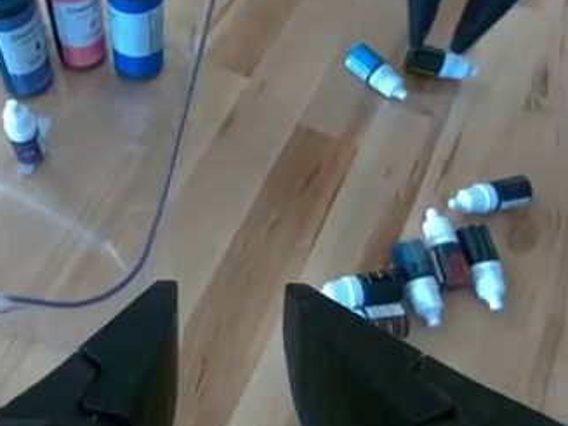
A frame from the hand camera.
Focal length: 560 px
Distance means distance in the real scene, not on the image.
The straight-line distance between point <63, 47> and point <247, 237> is 18 cm.
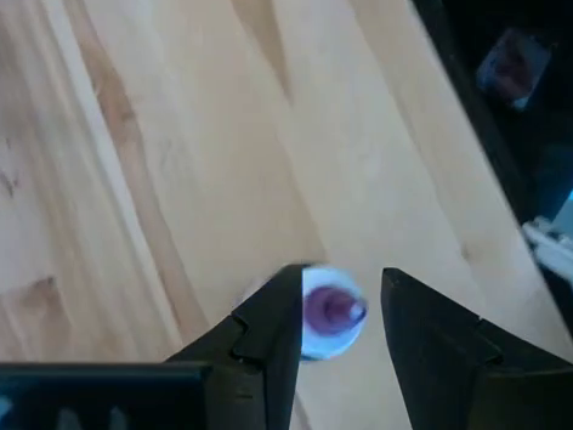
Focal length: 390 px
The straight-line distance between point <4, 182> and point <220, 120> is 11 cm.
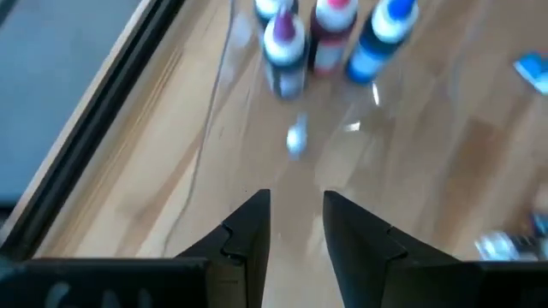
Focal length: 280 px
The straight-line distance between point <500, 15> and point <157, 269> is 37 cm.
